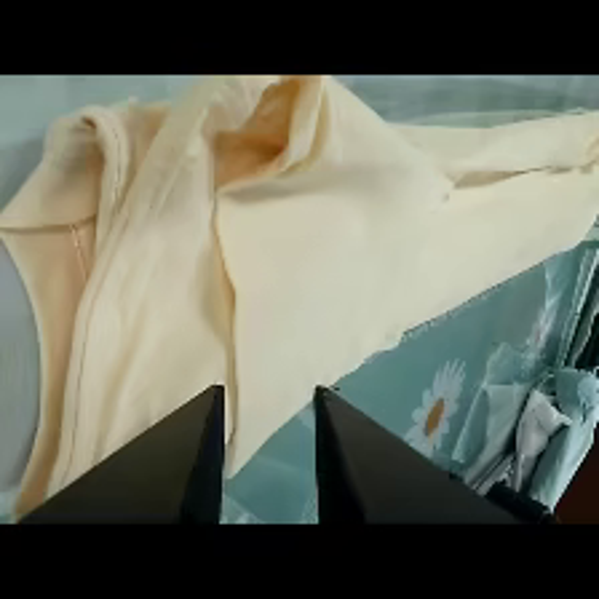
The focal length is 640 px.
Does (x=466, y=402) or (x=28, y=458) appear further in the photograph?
(x=466, y=402)

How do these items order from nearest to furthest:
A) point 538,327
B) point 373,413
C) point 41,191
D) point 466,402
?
point 41,191, point 373,413, point 466,402, point 538,327

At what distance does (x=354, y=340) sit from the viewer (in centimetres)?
38.5

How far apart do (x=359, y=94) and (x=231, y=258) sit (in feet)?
0.360

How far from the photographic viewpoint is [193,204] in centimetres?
25.1

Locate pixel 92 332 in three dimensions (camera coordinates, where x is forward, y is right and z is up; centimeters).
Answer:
(23.3, -6.8, -0.8)

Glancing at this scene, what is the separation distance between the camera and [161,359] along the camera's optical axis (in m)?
0.267

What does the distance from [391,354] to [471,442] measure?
1.076 feet

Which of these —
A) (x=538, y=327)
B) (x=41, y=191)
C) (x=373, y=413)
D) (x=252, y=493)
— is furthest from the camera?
(x=538, y=327)

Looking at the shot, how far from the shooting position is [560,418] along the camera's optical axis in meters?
0.884

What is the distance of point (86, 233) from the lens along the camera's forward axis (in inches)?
8.58

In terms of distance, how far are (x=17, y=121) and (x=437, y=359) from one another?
0.425 meters

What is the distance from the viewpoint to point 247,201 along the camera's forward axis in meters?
0.273

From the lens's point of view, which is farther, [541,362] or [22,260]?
[541,362]

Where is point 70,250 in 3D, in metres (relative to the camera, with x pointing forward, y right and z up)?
(0.215, -0.070, 0.020)

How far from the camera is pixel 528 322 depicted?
74.4 cm

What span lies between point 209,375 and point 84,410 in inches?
2.53

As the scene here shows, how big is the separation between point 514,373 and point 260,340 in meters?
0.560

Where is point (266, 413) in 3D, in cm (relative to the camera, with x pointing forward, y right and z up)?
(33.5, -0.7, -5.4)

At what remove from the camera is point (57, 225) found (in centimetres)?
20.8

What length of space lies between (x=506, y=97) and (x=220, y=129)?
29.6 centimetres

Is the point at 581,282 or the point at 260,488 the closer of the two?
the point at 260,488

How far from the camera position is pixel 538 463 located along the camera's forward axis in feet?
2.994
